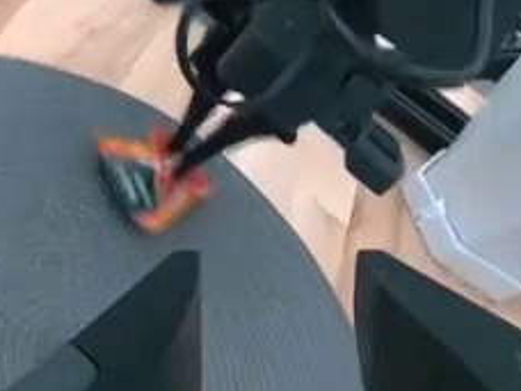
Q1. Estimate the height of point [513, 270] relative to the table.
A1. Approximately 2.3cm.

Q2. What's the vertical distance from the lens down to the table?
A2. Approximately 28.4cm.

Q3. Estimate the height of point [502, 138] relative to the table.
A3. Approximately 8.7cm.

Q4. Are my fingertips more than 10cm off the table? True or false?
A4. True.

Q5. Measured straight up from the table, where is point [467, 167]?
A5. Approximately 5.1cm.

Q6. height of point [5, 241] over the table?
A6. Approximately 0.0cm.

